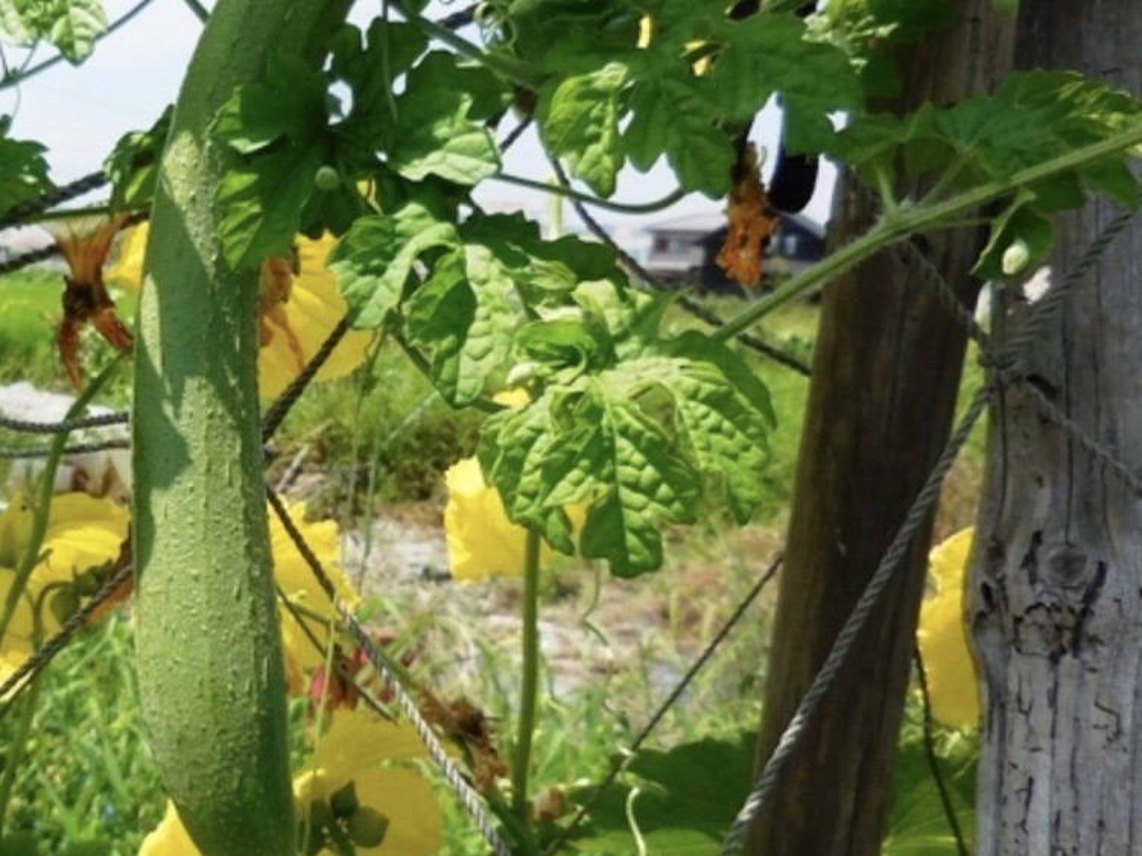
- is the camera less than 200 centimetres away from the young gourd
- Yep
- i need the depth for the spot at <821, 467>
Measure in centimetres. Answer in a sentence.
- The camera is 100.6 centimetres from the spot at <821, 467>.
- Give me the depth of the green leaf located at <625, 431>. Measure in centimetres. Tell me briefly.
- Around 74.3 centimetres.
- In the actual world, the young gourd located at <216, 406> is how far from the green leaf located at <625, 431> (centimetres)? Tell me briefly.
- About 13.7 centimetres apart.
- distance from camera to the spot at <1062, 309> (centimetres)? Tell me briefly.
- Estimated at 86.4 centimetres.
- Along the viewing direction, how far away is the spot at <394, 0> (centimetres)? Tell me briefly.
- About 82.2 centimetres from the camera.
- The spot at <869, 522>: more than 40 centimetres from the lens or not?
- Yep
- dist the spot at <869, 522> to the spot at <821, 467> (centimetres)? Tell me briefly.
- ~2.5 centimetres
